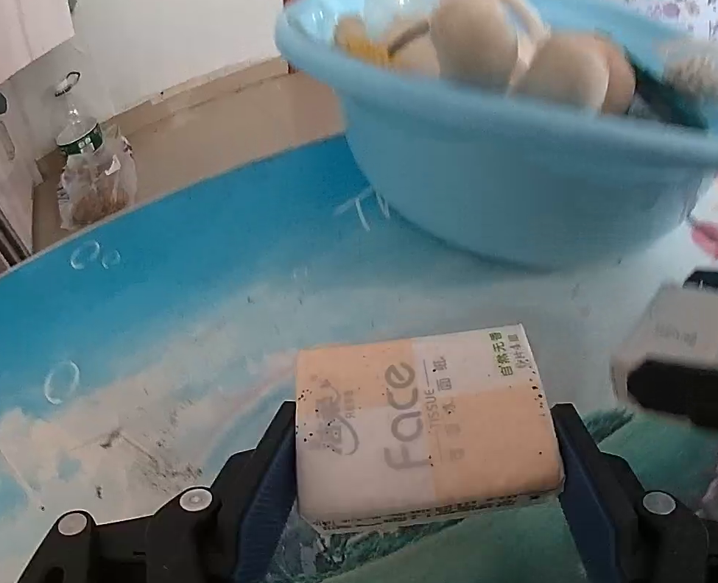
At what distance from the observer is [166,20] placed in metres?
1.176

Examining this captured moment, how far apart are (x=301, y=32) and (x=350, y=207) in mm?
94

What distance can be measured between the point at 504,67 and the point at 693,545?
11.6cm

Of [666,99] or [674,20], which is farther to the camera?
[674,20]

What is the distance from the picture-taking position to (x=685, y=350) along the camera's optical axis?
11.3cm

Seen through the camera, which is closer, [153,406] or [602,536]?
[602,536]

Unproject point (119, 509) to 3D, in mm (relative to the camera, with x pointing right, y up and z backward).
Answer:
(-89, -77, -133)

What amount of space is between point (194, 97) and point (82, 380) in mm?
1513

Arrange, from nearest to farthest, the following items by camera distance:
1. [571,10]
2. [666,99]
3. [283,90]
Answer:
[666,99]
[571,10]
[283,90]

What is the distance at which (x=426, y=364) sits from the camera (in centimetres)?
11.1

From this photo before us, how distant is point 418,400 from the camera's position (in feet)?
0.342

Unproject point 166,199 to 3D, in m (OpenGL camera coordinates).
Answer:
(-0.114, 0.053, -0.244)

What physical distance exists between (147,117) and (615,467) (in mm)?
1638

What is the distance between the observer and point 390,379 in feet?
0.357

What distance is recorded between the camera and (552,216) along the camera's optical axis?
14.9cm

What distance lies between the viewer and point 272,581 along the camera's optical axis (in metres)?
0.117

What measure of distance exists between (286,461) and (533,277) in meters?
0.140

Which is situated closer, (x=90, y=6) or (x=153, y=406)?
(x=153, y=406)

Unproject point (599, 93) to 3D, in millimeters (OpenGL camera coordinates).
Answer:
(62, 54, -100)

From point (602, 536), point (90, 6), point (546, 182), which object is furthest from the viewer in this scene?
point (90, 6)

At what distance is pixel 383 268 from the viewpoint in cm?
19.9

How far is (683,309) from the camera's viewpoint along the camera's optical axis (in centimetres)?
12.6

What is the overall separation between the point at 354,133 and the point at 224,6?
4.796 feet
